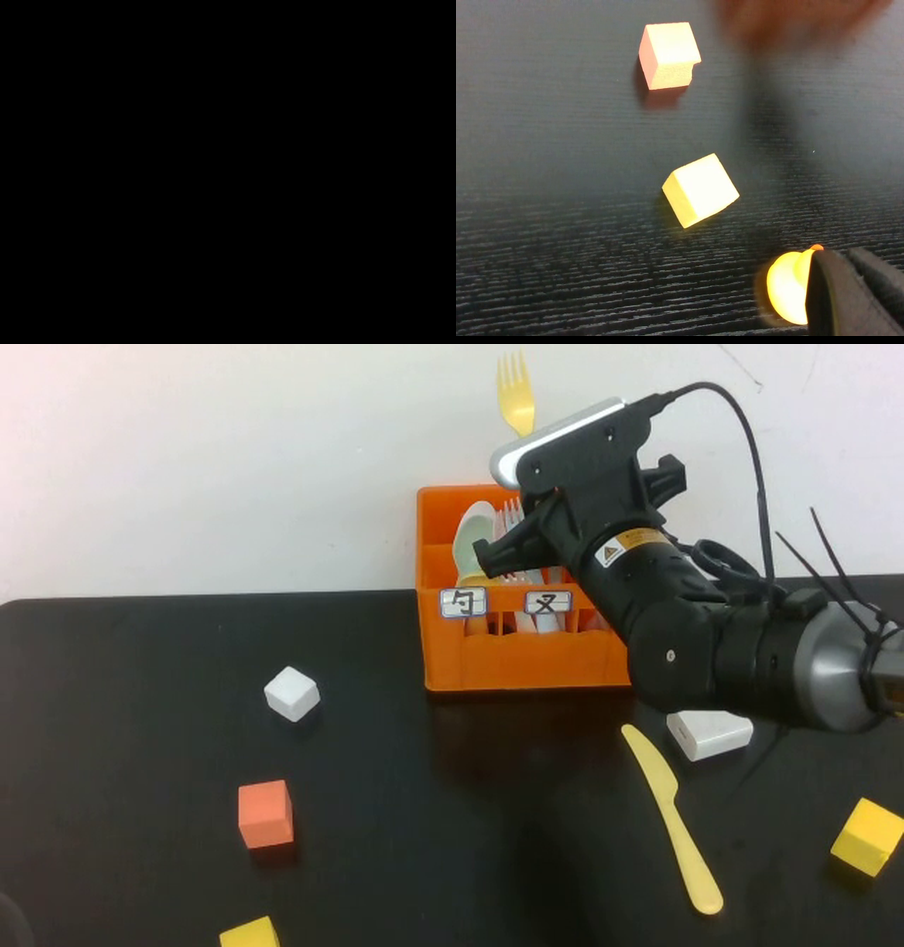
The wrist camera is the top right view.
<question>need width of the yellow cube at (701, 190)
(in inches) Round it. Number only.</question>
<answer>2</answer>
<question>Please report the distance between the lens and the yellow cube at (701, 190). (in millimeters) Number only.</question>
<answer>296</answer>
